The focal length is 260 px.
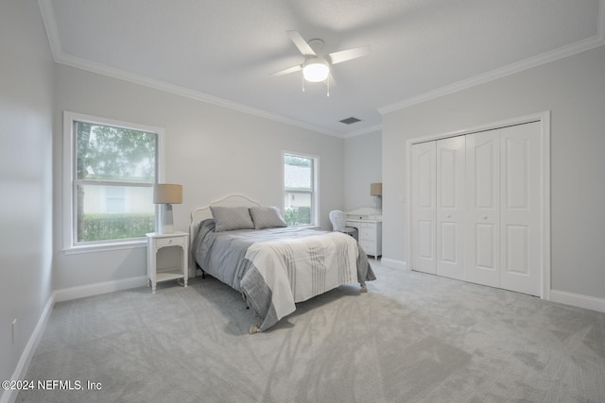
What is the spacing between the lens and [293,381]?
5.09 ft

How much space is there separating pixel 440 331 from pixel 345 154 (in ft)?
14.4

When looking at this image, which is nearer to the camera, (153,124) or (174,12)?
(174,12)

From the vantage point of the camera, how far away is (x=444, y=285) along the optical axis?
3314 mm

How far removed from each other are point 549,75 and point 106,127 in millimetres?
5086

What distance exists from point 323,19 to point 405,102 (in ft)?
7.35

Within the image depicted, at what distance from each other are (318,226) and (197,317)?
3306mm

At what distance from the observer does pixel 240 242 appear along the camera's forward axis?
2691 millimetres

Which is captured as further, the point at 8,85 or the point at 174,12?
the point at 174,12

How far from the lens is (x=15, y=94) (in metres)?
1.55

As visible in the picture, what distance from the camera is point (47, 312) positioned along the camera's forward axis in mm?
2400

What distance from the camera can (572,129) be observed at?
267cm

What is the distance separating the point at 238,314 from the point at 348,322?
40.5 inches

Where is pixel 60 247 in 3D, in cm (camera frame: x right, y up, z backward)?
(-261, -50, -281)

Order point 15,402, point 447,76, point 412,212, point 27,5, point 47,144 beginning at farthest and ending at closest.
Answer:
1. point 412,212
2. point 447,76
3. point 47,144
4. point 27,5
5. point 15,402

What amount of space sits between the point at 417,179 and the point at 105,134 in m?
4.24

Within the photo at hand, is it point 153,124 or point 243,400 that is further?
point 153,124

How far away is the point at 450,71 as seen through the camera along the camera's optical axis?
312cm

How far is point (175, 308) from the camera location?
264cm

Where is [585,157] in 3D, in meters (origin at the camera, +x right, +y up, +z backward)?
(2.83, 0.44, -2.60)

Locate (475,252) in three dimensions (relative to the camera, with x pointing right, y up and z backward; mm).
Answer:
(2260, -665, -3387)

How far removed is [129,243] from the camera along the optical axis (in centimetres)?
324

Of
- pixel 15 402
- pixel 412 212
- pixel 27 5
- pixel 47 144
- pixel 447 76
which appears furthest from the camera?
pixel 412 212
